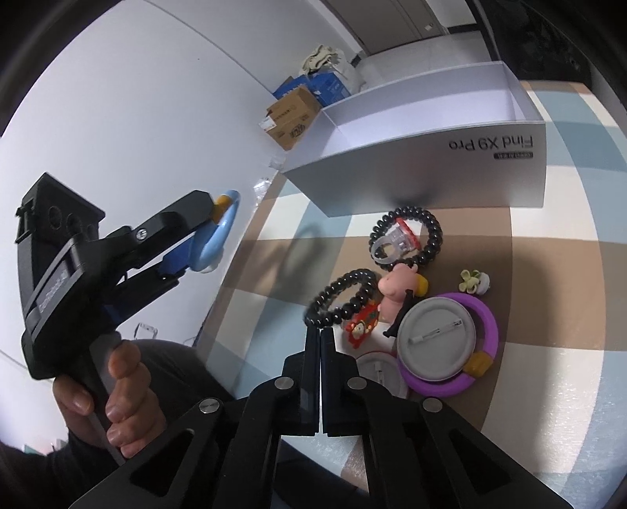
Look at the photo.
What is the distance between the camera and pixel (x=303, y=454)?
Approximately 12.6 centimeters
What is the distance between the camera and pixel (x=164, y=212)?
Approximately 9.6 centimeters
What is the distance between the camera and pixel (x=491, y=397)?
Approximately 8.3 centimeters
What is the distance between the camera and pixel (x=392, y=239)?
Approximately 14.5 centimeters
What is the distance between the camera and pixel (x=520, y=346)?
Approximately 8.4 centimeters
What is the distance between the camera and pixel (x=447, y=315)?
Approximately 10.4 centimeters
